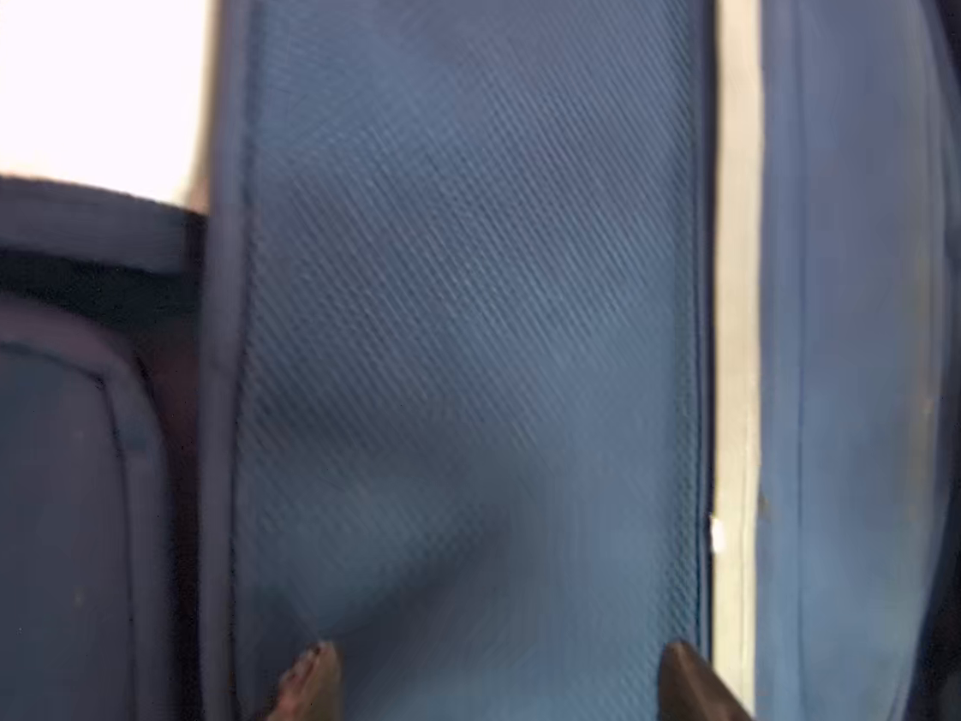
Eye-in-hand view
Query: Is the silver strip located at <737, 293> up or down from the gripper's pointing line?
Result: up
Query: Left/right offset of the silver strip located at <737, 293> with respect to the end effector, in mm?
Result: 53 mm to the right
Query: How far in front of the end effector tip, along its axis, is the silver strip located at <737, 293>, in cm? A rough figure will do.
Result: 6 cm
